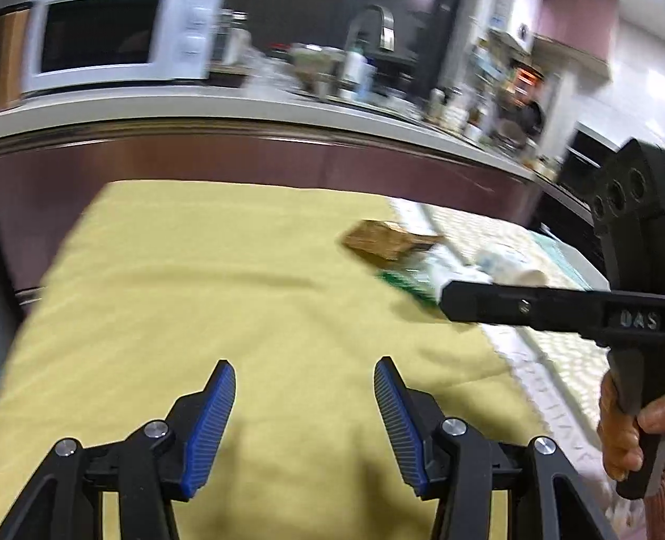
Prompt: Does pixel (512, 370) sit beyond the 400 mm mark from the camera? Return JSON.
Response: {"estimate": false}

Prompt: From this vantage point, how far off is pixel (531, 72) (mm)? Return JSON.
Response: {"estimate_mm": 1578}

Prompt: From where the camera sits, does pixel (214, 471) lie nearer than pixel (542, 123)? Return JSON.
Response: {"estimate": true}

